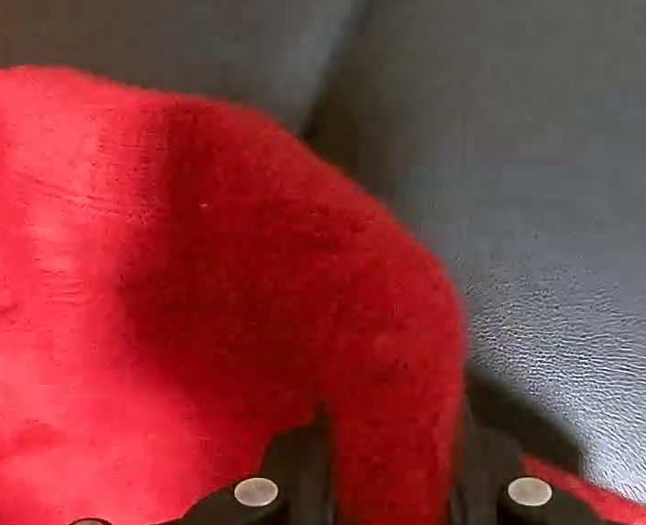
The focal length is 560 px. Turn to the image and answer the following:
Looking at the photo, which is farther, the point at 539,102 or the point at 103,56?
the point at 103,56

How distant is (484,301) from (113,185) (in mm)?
170

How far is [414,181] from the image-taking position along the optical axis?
0.272 metres

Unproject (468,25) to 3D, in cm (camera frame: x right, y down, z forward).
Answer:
(8.0, -13.3, 28.5)

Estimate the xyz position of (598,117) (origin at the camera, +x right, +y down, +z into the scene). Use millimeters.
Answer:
(142, -75, 256)

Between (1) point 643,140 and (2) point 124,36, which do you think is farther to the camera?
(2) point 124,36

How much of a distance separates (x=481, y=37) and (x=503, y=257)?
126 millimetres

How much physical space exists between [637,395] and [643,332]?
0.101 feet

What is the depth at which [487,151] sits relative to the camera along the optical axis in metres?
0.266

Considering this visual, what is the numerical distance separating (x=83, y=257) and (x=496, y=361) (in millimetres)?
181

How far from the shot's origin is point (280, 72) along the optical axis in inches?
12.05

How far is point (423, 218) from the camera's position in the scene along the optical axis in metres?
0.267

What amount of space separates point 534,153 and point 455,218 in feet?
0.175

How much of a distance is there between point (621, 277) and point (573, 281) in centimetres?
2.4

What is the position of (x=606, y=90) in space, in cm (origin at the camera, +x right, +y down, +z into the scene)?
(15.0, -9.2, 25.8)

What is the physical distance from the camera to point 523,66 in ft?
0.891

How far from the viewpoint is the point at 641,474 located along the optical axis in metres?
0.217

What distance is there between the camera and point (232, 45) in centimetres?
32.0

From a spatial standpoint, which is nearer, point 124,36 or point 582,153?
point 582,153

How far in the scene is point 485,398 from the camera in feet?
0.795

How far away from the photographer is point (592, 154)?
0.829 ft
